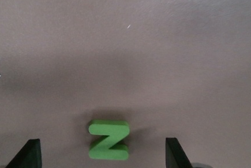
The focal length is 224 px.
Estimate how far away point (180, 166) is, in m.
0.115
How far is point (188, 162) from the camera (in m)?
0.116
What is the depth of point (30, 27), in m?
0.171
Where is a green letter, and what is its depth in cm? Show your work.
Location: (108, 139)
Endpoints: (108, 159), (109, 120)
Size in the image = sqrt((109 - 108)^2 + (159 - 120)^2) = 39 px
True size: about 3.3 cm
Depth = focal length * true size / size in the image = 224 * 3.3 / 39 = 19.0 cm
